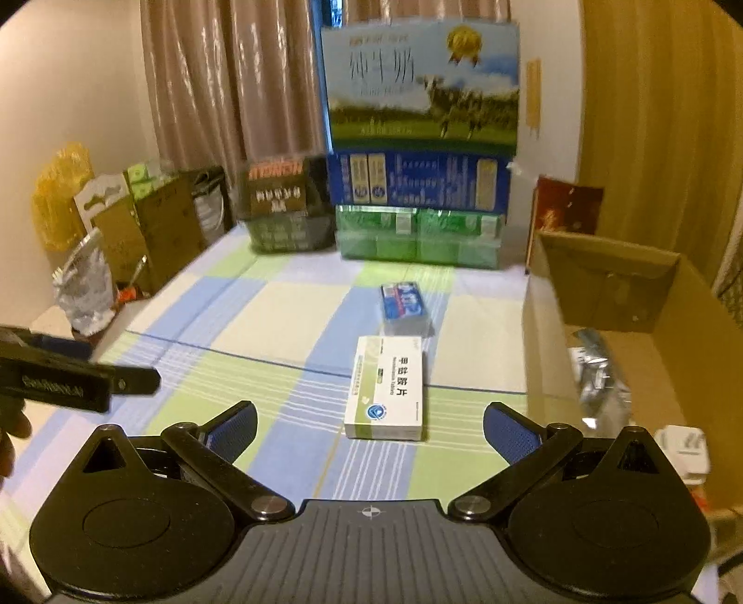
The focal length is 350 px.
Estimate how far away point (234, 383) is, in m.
0.384
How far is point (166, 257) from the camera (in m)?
1.164
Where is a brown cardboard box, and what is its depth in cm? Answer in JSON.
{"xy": [630, 309], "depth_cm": 36.5}
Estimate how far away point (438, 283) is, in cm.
51.5
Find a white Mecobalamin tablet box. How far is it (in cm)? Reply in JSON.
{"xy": [385, 395], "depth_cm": 32.6}
